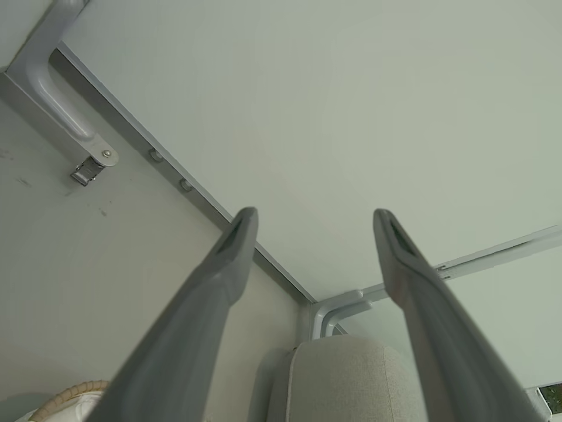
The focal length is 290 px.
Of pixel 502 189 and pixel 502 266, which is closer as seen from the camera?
pixel 502 189

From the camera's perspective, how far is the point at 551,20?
0.388 meters

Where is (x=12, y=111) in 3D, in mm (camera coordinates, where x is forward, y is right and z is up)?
(507, -469, 173)

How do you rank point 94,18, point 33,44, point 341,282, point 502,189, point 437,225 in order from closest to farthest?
1. point 33,44
2. point 94,18
3. point 502,189
4. point 437,225
5. point 341,282

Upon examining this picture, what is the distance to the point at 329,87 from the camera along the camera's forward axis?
1.712ft

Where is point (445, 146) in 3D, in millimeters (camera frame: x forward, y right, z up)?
(560, 346, 135)

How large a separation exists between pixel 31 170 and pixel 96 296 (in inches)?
9.48

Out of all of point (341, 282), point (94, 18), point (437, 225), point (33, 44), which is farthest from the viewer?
point (341, 282)

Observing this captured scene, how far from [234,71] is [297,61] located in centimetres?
12.1

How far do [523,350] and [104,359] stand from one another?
1325 mm

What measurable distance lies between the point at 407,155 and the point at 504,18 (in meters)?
0.280

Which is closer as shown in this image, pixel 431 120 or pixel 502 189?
pixel 431 120

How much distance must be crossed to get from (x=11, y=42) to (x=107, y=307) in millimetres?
426

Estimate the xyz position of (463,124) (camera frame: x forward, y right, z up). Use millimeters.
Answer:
(523, 364, 172)

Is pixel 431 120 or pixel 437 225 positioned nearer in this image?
pixel 431 120

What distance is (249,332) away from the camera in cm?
76.3

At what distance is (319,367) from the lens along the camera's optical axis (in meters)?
0.618

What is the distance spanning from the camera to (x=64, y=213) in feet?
1.697

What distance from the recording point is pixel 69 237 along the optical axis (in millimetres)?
512

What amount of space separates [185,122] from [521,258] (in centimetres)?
92.5

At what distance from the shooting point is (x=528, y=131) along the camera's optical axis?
0.508 m

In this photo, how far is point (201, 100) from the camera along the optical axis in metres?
0.577

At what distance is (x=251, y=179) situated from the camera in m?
0.682
